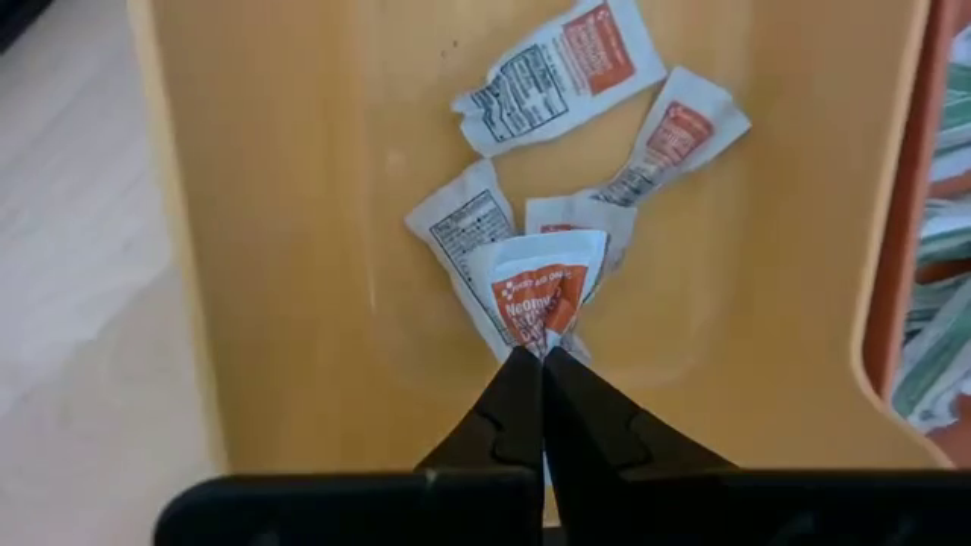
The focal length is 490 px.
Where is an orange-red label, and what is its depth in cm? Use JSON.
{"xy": [595, 40], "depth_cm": 13.8}
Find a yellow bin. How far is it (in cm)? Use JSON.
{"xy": [301, 88], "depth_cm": 12.0}
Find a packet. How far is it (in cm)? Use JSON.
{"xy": [534, 270], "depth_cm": 11.4}
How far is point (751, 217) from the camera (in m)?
0.151
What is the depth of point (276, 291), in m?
0.104
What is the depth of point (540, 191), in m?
0.150
